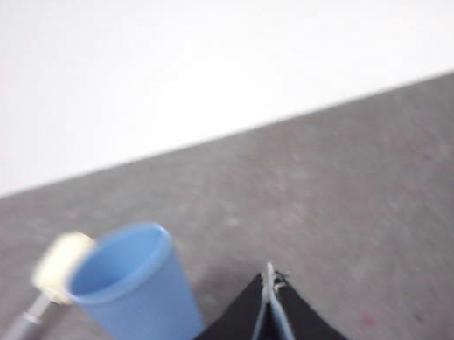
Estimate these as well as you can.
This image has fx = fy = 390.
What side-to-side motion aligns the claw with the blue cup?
About 3.6 inches left.
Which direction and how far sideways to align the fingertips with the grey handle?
It comes to 10.4 inches left.
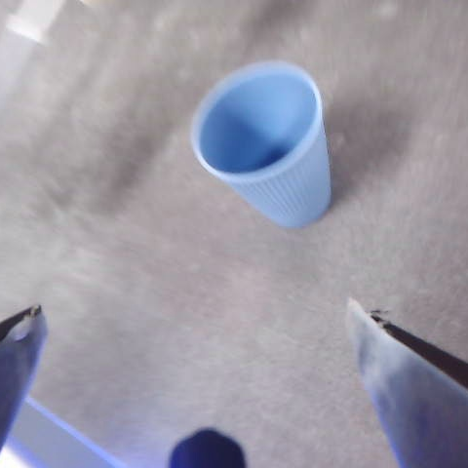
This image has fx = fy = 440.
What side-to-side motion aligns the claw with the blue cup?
About 1.7 inches right.
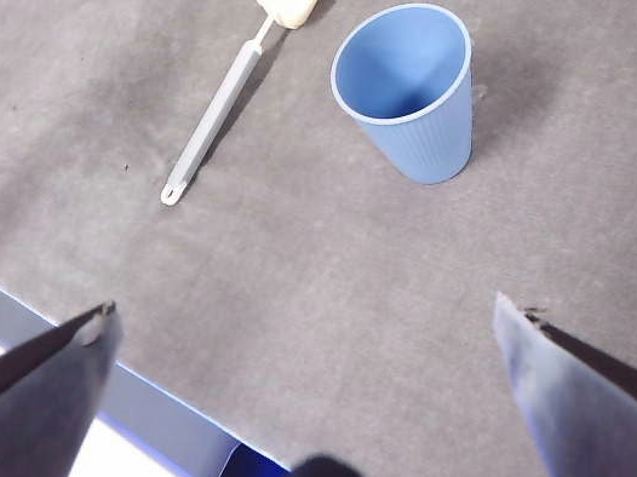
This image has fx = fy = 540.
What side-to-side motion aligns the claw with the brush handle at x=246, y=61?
About 2.3 inches left.
